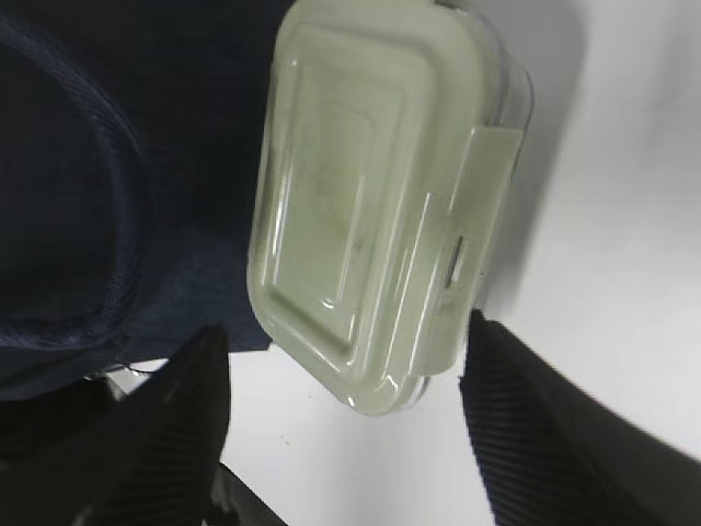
Input: Find the box. Give the pixel, then the depth in m. Write "None" for anything that's not in the picture.
Output: (363, 187), 0.183 metres
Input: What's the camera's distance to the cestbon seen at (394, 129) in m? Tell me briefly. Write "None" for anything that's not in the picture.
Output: None
Input: Looking at this photo, what's the depth of the point at (237, 401) in m? Tell me briefly.
Output: About 0.381 metres.
